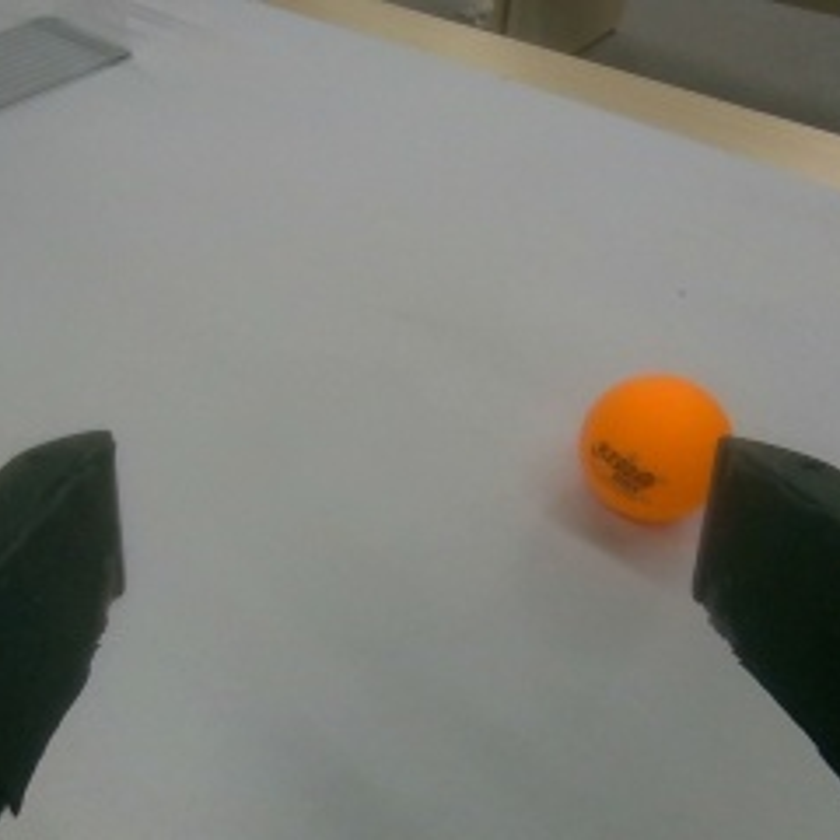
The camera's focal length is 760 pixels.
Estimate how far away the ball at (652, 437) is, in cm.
20.8
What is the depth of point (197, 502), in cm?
22.9
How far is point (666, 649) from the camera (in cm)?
19.4
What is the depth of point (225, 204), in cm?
33.9
